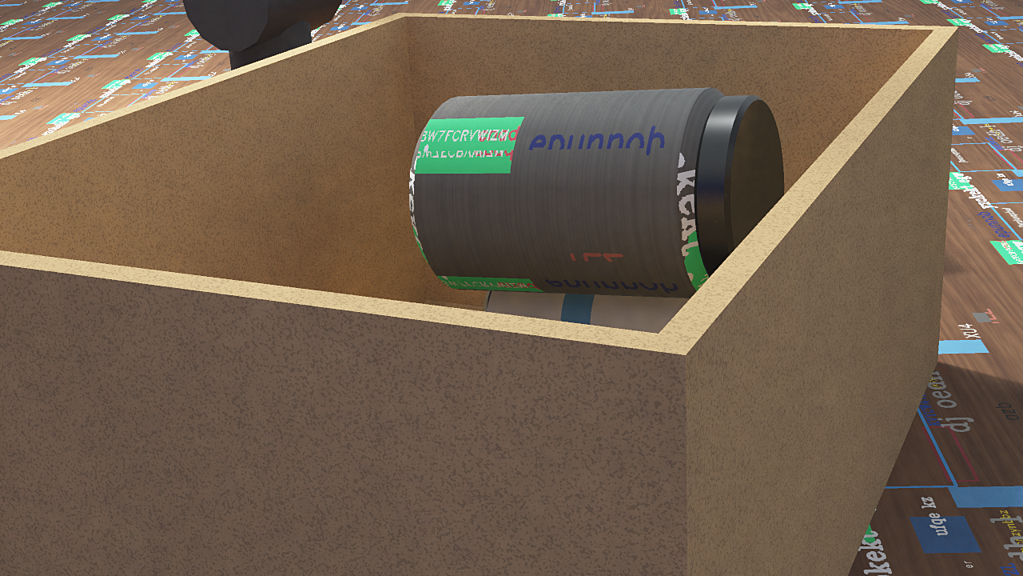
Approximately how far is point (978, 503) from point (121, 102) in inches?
41.32

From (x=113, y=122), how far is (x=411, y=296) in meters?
0.271

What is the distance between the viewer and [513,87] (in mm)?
731

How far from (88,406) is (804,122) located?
405 millimetres

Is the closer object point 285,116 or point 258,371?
point 258,371

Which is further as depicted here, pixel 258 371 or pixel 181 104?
pixel 181 104

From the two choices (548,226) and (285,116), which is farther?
(285,116)

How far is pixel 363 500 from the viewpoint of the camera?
352mm

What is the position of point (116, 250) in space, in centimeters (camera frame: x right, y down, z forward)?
(-16.1, -1.5, 55.4)

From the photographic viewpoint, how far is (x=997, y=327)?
72.8 cm

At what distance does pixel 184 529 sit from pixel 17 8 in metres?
1.865

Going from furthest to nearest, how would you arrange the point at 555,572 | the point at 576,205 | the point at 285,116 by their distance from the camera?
1. the point at 285,116
2. the point at 576,205
3. the point at 555,572

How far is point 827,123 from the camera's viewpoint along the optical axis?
2.179 feet

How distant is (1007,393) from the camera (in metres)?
0.653

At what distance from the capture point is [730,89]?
67.9cm

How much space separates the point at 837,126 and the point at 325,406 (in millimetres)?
393

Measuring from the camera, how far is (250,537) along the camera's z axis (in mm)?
374

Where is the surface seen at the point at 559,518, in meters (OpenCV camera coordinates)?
(0.011, 0.055, 0.326)

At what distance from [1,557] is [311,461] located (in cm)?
13.4

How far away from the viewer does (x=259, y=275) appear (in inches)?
25.44

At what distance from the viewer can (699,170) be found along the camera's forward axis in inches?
20.96

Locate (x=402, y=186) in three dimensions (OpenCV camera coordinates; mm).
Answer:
(-61, -57, 761)

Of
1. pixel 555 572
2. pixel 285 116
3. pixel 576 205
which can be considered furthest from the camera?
pixel 285 116
